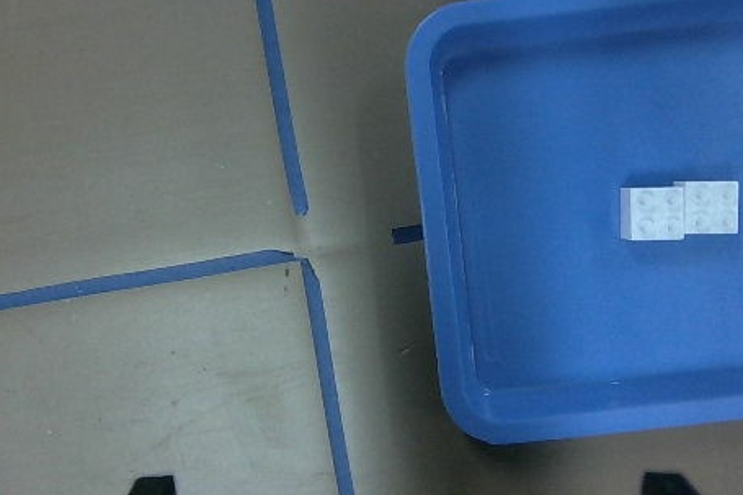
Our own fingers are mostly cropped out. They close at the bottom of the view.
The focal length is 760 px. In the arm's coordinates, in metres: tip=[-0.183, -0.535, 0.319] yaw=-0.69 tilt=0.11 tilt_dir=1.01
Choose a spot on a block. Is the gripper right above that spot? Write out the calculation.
Block: pixel (652, 211)
Going straight down, the gripper lands at: (385, 296)
Error right in the image ≈ 0.162 m
Error up in the image ≈ 0.051 m
Image right, in the arm's axes = (cos(yaw), sin(yaw)) = (cos(-0.69), sin(-0.69)) = (0.771, -0.637)
Image up, in the arm's axes = (-sin(yaw), cos(yaw)) = (0.637, 0.771)
Move = error right × image right + error up × image up = 0.162 × (0.771, -0.637) + 0.051 × (0.637, 0.771) = (0.157, -0.064) m
Target = tip + move = (-0.183, -0.535) + (0.157, -0.064) = (-0.026, -0.599) m
Length of the move = √(0.157² + (-0.064)²) = 0.170 m
Lined up (within 0.02 m)? 0.170 ≥ 0.02, so no
